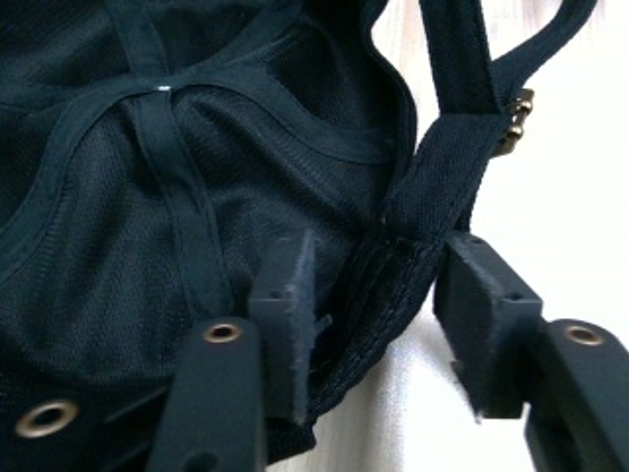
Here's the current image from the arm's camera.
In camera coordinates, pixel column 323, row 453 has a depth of 0.120 metres.
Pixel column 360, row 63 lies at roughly 0.163 metres from the camera.
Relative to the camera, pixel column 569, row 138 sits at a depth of 0.163 metres.
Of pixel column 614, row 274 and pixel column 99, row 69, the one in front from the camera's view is pixel column 614, row 274.
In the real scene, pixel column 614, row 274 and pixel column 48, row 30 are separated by 0.222 metres, point to point.
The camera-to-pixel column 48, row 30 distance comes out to 0.162 metres.
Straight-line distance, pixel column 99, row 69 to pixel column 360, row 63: 0.100 metres.
